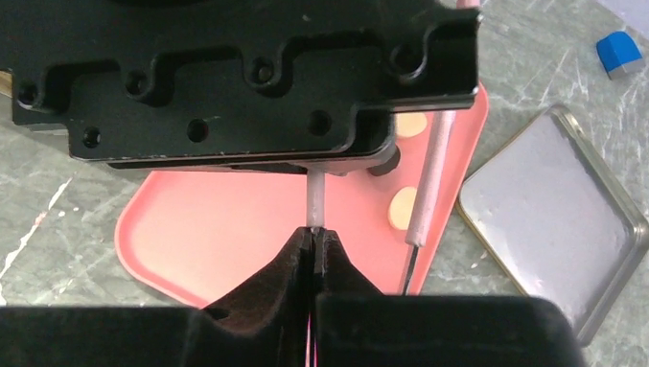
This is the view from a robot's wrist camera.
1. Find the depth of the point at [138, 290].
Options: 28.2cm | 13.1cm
28.2cm
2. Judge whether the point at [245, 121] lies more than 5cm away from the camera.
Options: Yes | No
Yes
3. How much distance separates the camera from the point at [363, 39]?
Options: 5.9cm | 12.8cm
5.9cm
